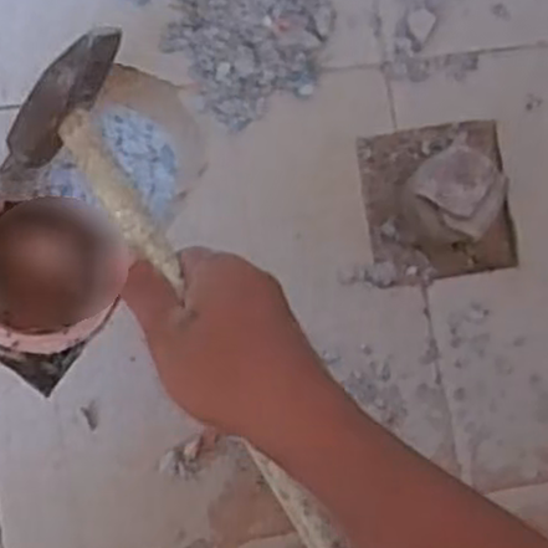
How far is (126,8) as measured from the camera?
23.63 inches

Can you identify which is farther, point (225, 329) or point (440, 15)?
point (440, 15)

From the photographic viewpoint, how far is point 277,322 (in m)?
0.427

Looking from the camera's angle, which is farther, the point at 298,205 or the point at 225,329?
the point at 298,205

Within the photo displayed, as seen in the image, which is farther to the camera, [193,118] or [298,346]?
[193,118]

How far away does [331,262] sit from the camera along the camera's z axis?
0.609m

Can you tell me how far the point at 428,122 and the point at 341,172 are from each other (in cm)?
7.5

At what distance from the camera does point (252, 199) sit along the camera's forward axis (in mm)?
604

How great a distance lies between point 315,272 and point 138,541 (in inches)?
8.32

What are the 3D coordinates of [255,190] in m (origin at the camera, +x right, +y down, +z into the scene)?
(-0.013, -0.055, 0.605)

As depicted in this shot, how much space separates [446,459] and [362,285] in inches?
5.23

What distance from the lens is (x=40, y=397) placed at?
554 millimetres

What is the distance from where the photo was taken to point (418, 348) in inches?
24.18

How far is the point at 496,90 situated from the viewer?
65.3 centimetres

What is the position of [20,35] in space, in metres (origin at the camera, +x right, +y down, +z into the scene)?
(-0.164, -0.153, 0.581)

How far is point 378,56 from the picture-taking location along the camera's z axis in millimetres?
635

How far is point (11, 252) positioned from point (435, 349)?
29.9cm

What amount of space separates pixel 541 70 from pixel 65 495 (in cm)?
44.4

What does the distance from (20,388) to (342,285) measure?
0.730 feet

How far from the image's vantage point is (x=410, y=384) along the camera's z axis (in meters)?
0.609

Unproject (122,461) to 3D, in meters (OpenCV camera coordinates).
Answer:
(-0.097, 0.120, 0.558)
